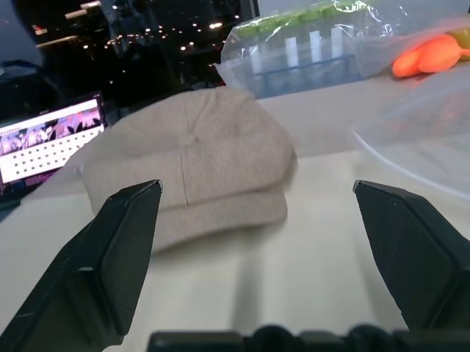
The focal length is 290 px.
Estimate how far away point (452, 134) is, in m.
0.265
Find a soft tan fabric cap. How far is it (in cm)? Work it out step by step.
Pixel: (219, 154)
Edge pixels: (87, 191), (290, 142)
Apparent span = sqrt((290 - 87)^2 + (191 - 142)^2) = 209 px
Real span: about 18.0 cm
Depth = focal length * real span / apparent span = 290 * 18.0 / 209 = 25.0 cm
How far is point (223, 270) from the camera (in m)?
0.191
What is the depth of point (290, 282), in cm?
17.2
